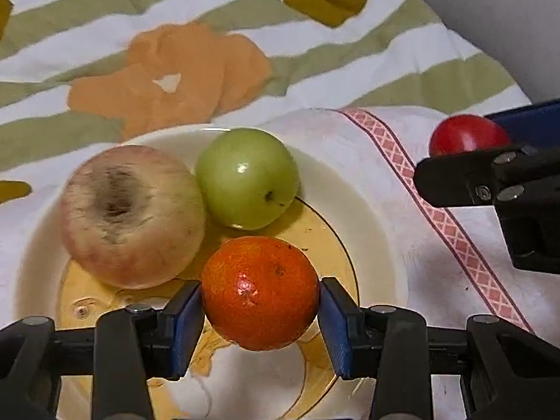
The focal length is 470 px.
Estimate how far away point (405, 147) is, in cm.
31.4
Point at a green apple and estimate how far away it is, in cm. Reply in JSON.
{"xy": [248, 177], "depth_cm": 23.8}
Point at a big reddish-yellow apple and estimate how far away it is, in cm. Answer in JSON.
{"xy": [131, 217], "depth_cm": 20.7}
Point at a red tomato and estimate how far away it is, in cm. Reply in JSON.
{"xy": [460, 135], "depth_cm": 16.0}
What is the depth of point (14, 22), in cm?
67.0
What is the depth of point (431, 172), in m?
0.153
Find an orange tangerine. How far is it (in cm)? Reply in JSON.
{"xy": [260, 291], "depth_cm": 13.3}
